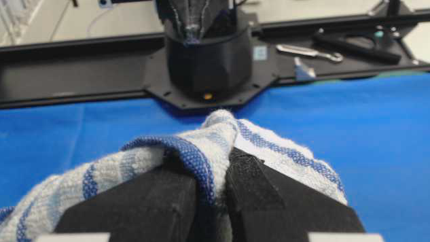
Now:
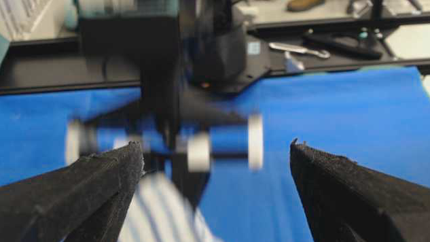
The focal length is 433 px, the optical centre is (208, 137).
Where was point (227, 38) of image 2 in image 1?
[232, 44]
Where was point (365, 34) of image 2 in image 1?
[381, 33]
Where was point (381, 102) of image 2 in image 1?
[402, 114]
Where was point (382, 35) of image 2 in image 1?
[399, 34]
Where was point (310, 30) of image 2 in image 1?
[321, 30]
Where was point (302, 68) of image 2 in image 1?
[313, 75]
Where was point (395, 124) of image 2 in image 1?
[419, 141]
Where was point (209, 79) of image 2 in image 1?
[211, 89]
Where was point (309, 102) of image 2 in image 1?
[322, 115]
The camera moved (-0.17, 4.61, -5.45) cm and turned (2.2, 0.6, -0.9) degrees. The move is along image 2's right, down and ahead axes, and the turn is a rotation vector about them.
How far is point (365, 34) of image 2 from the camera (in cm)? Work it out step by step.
Match in image 1: (381, 33)
Lens distortion: small
Corrected for the turn = (381, 33) rotated by (-2.2, -0.6, 0.9) degrees = (376, 53)
Shift in y = 53 - 34 = 19 px
Pixels from centre = 53 - 137 = -84 px
Depth = (focal length * move down - pixels from centre * move ahead) / shift = (433 * 4.61 - (-84) * (-5.45)) / 19 = (1996.13 - 457.8) / 19 = 1538.33 / 19 = 81.0 cm
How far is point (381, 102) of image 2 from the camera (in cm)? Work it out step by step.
Match in image 1: (402, 114)
Lens distortion: small
Corrected for the turn = (402, 114) rotated by (-2.2, -0.6, 0.9) degrees = (397, 134)
Shift in y = 134 - 102 = 32 px
Pixels from centre = 134 - 137 = -3 px
Depth = (focal length * move down - pixels from centre * move ahead) / shift = (433 * 4.61 - (-3) * (-5.45)) / 32 = (1996.13 - 16.35) / 32 = 1979.78 / 32 = 61.9 cm
